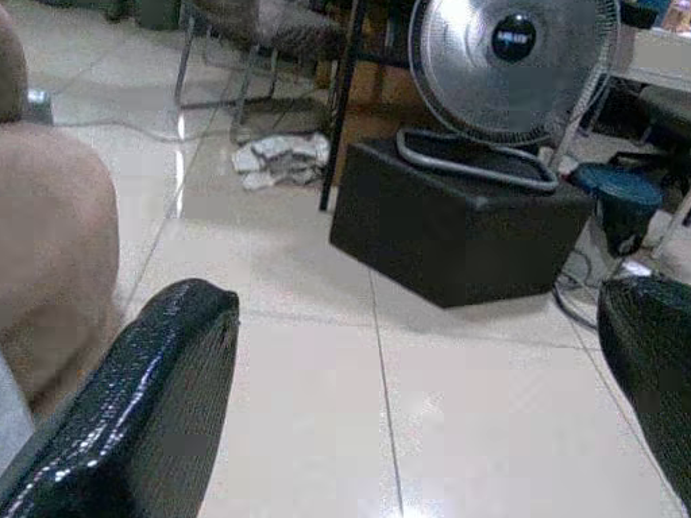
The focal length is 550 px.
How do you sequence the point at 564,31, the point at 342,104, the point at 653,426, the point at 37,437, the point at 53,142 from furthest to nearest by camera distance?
1. the point at 342,104
2. the point at 564,31
3. the point at 53,142
4. the point at 653,426
5. the point at 37,437

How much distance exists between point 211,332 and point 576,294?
1.564 metres

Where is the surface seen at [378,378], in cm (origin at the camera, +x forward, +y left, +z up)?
(109.9, -6.8, -24.0)

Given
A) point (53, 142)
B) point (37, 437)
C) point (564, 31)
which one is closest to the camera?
point (37, 437)

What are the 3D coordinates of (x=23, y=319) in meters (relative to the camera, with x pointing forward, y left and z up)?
(0.685, 0.386, -0.072)

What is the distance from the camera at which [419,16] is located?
1180 mm

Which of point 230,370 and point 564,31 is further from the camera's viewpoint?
point 564,31

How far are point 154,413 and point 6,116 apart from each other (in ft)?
3.598

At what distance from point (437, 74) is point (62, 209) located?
2.657 ft

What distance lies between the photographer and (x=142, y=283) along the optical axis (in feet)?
3.936

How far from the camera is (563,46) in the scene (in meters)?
1.165

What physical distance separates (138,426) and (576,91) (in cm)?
132.1

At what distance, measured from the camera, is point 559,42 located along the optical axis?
1.161m

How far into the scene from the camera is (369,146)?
4.242 feet

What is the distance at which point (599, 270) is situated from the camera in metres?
1.506

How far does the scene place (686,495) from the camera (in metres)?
0.078

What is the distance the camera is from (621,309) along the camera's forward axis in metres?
0.092

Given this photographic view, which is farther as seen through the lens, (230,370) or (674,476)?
(230,370)

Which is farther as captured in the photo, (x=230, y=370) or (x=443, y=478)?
(x=443, y=478)

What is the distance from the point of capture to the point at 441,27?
1170 millimetres

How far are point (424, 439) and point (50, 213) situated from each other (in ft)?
2.324

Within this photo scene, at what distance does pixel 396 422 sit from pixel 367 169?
590mm

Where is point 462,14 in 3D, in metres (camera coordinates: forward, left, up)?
(1.158, -0.252, 0.526)
